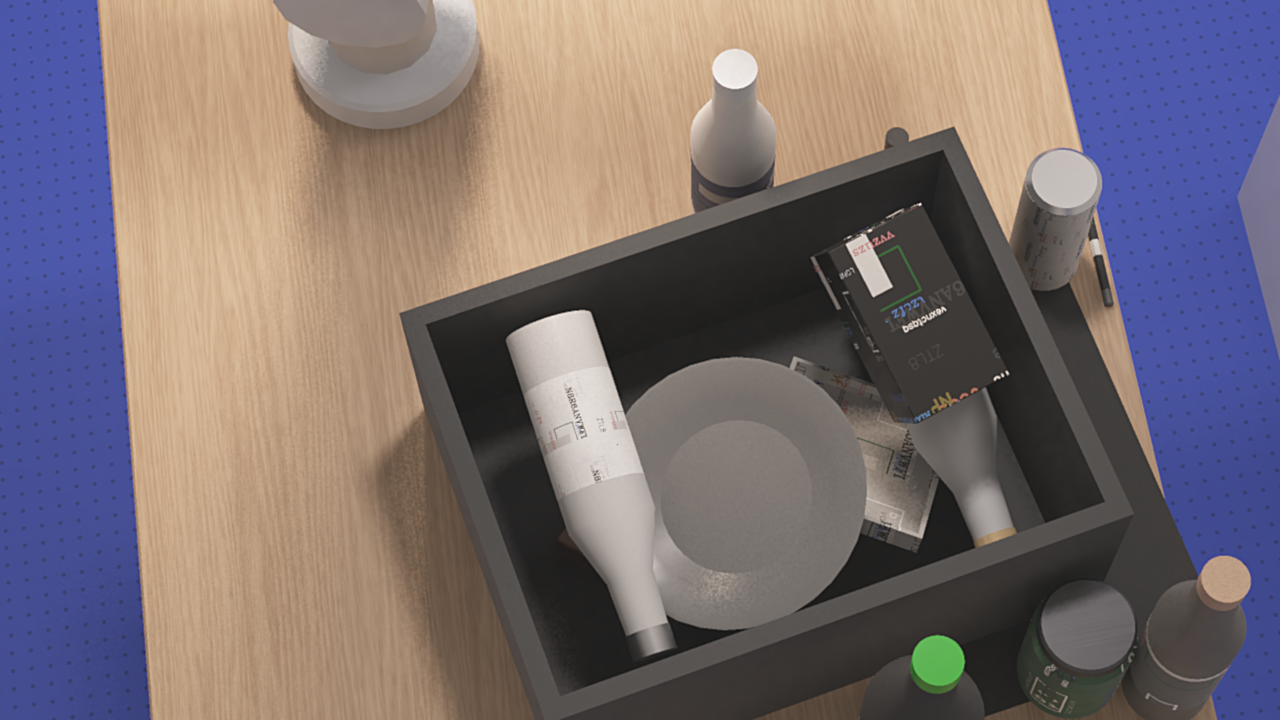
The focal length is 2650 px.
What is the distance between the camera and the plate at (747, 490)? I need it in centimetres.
178 cm

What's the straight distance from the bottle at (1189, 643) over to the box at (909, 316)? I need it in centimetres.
27 cm

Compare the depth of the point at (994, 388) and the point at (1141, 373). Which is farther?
The point at (1141, 373)

